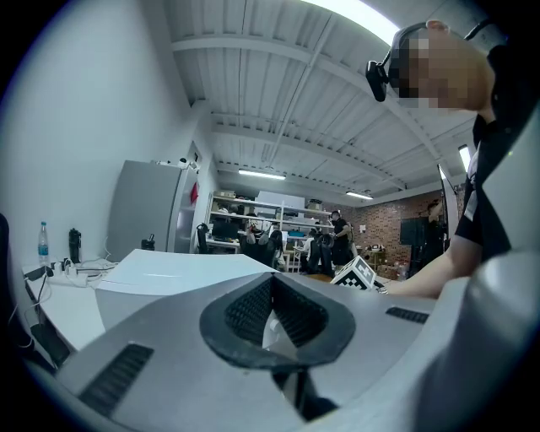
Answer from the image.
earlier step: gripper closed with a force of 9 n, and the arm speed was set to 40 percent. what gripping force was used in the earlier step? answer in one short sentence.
the gripper closed with a force of 9 n.

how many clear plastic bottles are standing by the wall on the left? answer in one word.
one

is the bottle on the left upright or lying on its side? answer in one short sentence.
the bottle is standing upright.

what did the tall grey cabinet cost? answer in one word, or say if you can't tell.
unknown

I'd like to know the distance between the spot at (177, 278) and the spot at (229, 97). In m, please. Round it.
Roughly 2.2 m.

